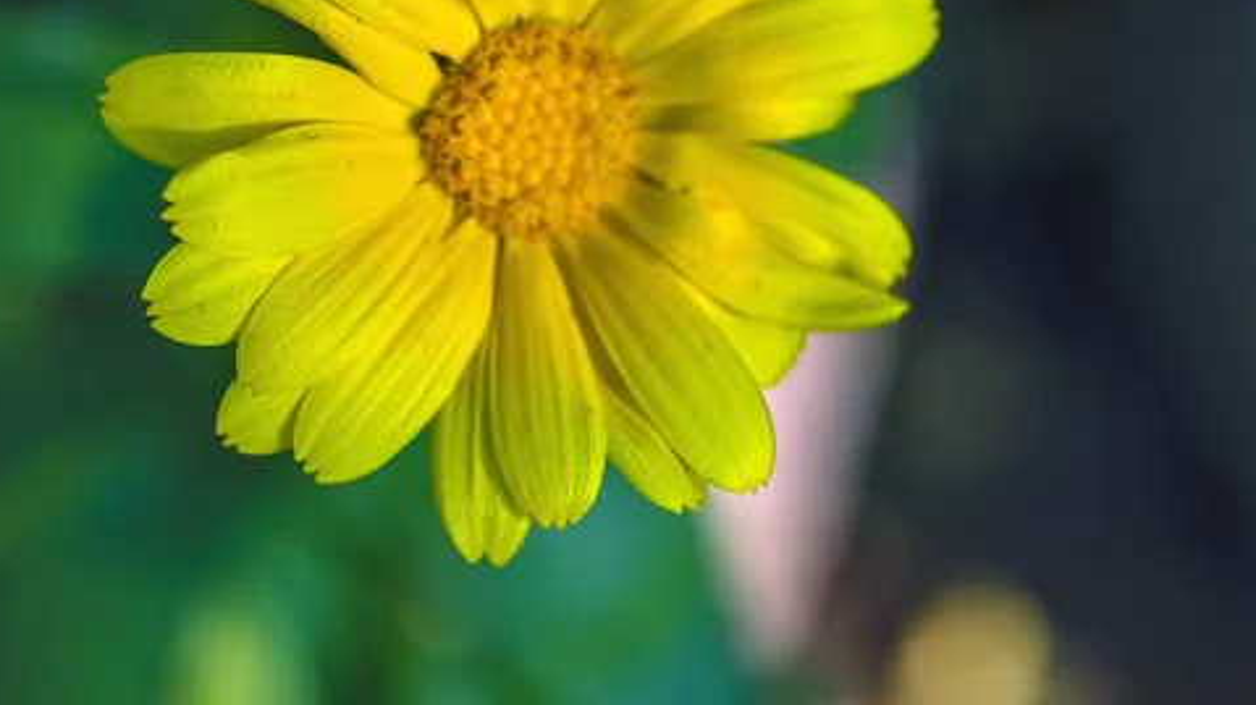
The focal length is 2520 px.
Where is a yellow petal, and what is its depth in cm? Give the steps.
Location: (234, 100)
Endpoints: (103, 108), (407, 106)
Apparent span = √((407 − 103)² + (108 − 106)²) = 304 px
True span ≈ 1.7 cm
Depth = focal length × true span ÷ apparent span = 2520 × 1.7 ÷ 304 = 14.1 cm
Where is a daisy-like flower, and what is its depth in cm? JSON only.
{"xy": [536, 150], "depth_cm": 15.1}
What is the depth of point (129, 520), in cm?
19.5
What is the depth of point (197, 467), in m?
0.193
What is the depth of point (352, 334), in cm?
14.3
